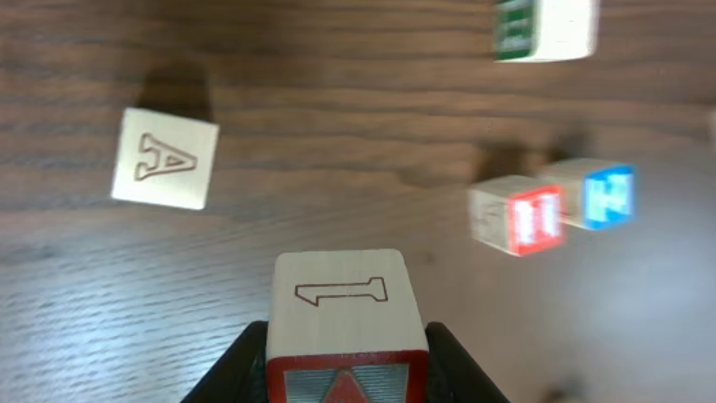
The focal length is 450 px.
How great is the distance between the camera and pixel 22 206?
0.157 m

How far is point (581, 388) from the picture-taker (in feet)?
0.962

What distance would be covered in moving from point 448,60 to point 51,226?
0.183 metres

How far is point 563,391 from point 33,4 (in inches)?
13.32

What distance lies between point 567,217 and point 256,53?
0.175 m

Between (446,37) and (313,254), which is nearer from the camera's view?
(313,254)

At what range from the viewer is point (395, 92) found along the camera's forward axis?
204 mm

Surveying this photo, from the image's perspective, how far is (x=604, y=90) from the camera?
0.252 metres

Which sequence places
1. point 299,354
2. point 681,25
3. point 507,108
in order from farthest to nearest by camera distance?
1. point 681,25
2. point 507,108
3. point 299,354

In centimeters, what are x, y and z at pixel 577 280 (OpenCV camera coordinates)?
(13.2, 4.8, 27.3)

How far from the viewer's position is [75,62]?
0.507 feet

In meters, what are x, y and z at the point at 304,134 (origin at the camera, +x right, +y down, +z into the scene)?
(-0.024, -0.029, 0.192)

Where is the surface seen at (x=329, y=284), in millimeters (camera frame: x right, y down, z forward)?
(-6, 17, 94)

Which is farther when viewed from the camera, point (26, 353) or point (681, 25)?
point (681, 25)

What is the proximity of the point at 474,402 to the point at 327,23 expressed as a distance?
16.4 cm

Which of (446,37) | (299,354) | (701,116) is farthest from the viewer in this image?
(701,116)

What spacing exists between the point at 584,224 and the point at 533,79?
0.257 feet

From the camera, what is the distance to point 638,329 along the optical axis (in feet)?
0.997

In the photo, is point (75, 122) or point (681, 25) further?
point (681, 25)

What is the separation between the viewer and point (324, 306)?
88mm

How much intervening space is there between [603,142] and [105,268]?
26.4cm

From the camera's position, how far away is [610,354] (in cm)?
29.7

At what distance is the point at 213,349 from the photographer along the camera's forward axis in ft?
0.641
